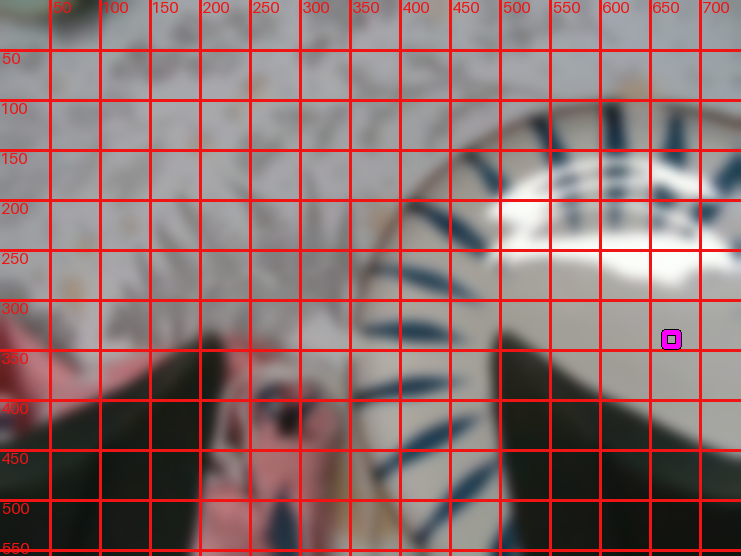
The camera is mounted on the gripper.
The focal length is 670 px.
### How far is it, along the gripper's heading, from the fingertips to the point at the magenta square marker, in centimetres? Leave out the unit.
5.7

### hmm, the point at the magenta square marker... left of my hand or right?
right

